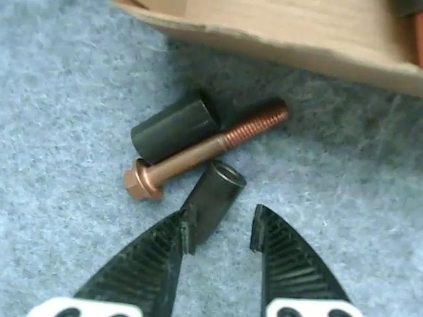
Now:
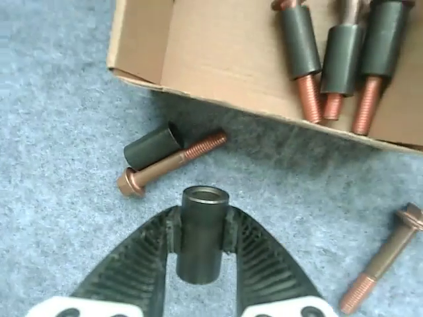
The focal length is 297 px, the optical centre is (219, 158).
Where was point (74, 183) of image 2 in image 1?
[61, 180]
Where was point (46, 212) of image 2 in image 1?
[25, 221]
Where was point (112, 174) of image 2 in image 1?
[115, 167]
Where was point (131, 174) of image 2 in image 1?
[143, 169]
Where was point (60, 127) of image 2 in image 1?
[35, 100]
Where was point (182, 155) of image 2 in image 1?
[219, 140]
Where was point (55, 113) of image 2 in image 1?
[26, 79]
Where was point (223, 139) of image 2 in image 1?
[283, 114]
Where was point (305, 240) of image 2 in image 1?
[401, 261]
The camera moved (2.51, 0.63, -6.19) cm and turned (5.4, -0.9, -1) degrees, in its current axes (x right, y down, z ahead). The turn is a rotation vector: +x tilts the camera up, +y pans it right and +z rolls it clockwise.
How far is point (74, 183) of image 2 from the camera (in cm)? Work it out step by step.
In image 1: (61, 180)
Lens distortion: small
With the camera's turn undone = (61, 180) rotated by (-5.4, 0.9, 1) degrees = (65, 205)
Parallax in y = 205 − 183 = 22 px
Pixels from centre = 205 − 158 = 47 px
Depth = (focal length × move down − pixels from centre × move ahead) / parallax = (297 × 0.63 − 47 × (-6.19)) / 22 = (187.11 − (-290.93)) / 22 = 478.04 / 22 = 21.7 cm
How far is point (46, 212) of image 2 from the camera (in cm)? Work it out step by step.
In image 1: (25, 221)
Lens distortion: small
With the camera's turn undone = (25, 221) rotated by (-5.4, 0.9, 1) degrees = (26, 247)
Parallax in y = 247 − 212 = 35 px
Pixels from centre = 247 − 158 = 89 px
Depth = (focal length × move down − pixels from centre × move ahead) / parallax = (297 × 0.63 − 89 × (-6.19)) / 35 = (187.11 − (-550.91)) / 35 = 738.02 / 35 = 21.1 cm
